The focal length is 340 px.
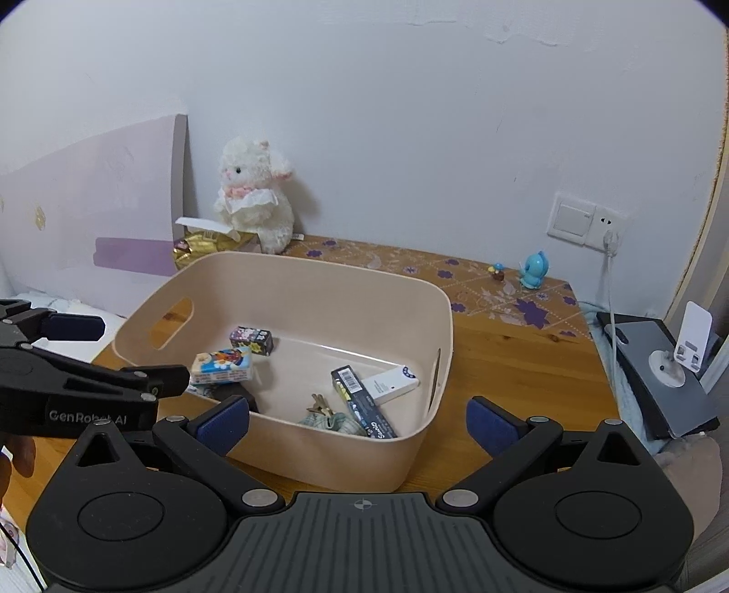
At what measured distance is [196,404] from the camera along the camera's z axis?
0.221 metres

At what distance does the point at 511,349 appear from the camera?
0.446 metres

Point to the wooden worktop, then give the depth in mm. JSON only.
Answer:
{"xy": [515, 361], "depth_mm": 427}

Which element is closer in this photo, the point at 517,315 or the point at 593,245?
the point at 517,315

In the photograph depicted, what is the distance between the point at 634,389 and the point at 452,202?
19.23 inches

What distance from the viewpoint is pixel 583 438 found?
3.09 inches

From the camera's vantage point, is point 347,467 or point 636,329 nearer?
point 347,467

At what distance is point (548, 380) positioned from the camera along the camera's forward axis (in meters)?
0.400

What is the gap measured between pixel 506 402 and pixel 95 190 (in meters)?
1.056

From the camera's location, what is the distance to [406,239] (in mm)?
670

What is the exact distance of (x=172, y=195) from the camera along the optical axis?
24.90 inches

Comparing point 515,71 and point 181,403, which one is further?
point 515,71

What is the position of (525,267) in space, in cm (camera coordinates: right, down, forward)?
(30.1, -10.0, 57.6)

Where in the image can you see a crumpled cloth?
(339, 422)

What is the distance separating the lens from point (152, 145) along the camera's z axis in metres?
0.588

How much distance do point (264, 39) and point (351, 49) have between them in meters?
0.180

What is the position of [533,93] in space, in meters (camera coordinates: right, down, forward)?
(0.295, -0.395, 0.438)

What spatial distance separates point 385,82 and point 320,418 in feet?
1.804

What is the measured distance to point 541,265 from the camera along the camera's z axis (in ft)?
1.794
